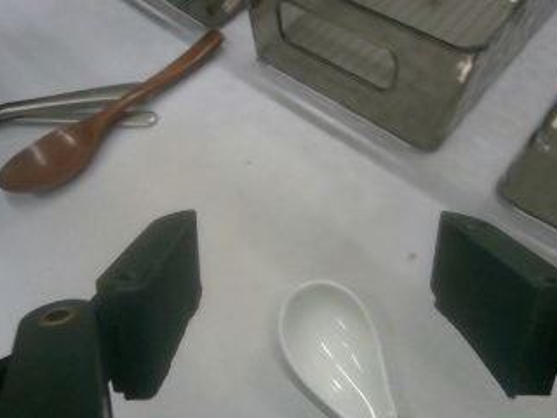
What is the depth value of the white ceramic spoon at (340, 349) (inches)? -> Somewhere near 7.2 in.
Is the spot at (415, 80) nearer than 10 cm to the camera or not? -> No
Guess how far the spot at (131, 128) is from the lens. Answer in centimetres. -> 26.5 cm from the camera.
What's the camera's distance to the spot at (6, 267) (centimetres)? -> 22.4 cm or so.
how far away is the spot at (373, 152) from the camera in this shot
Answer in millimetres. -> It's about 234 mm away.
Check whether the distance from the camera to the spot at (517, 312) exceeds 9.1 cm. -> No
